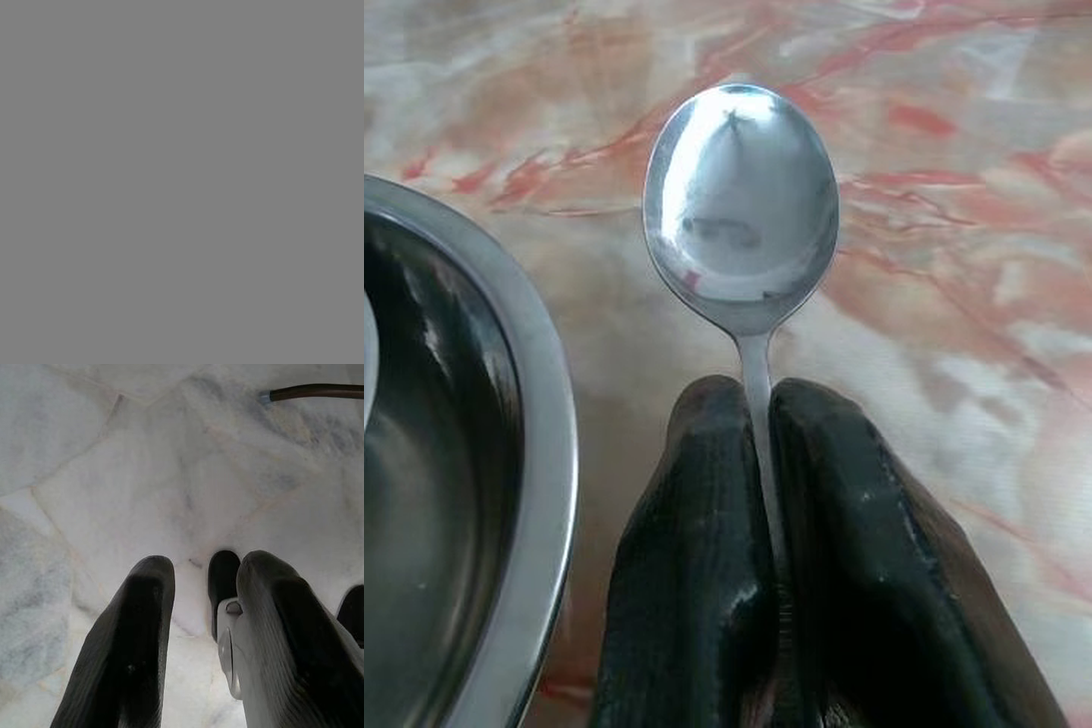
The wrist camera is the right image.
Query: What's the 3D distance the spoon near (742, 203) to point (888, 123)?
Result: around 5.7 inches
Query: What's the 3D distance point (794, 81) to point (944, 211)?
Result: around 4.0 inches
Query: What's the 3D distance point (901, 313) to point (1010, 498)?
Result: around 2.3 inches
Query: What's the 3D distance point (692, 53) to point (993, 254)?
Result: around 6.7 inches
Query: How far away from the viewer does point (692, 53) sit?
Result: around 11.0 inches
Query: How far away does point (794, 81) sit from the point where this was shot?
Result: around 10.5 inches
